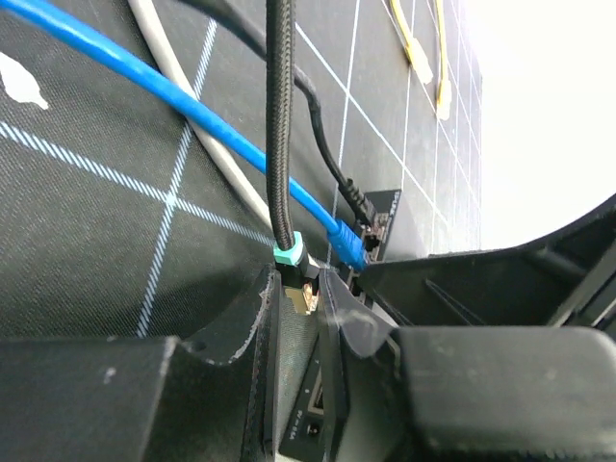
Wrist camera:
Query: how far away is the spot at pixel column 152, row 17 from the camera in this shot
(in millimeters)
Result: 112 millimeters, roughly.
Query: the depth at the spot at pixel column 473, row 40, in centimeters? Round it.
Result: Depth: 68 centimeters.
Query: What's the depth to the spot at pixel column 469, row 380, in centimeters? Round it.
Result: It's about 3 centimeters away.
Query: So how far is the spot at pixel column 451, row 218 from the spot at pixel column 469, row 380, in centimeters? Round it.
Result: 47 centimeters
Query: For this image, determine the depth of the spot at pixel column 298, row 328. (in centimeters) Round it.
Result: Approximately 18 centimeters.
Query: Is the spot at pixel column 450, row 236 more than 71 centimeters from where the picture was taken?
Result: no
